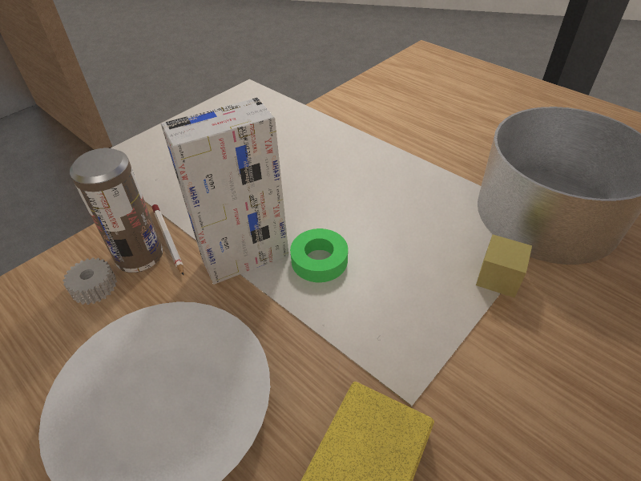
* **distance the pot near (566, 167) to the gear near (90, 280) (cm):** 58.5
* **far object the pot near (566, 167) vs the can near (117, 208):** pot
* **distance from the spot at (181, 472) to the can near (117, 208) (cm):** 24.4
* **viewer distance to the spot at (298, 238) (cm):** 52.1
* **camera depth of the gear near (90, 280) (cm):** 48.4
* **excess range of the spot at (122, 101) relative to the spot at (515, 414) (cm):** 213.1
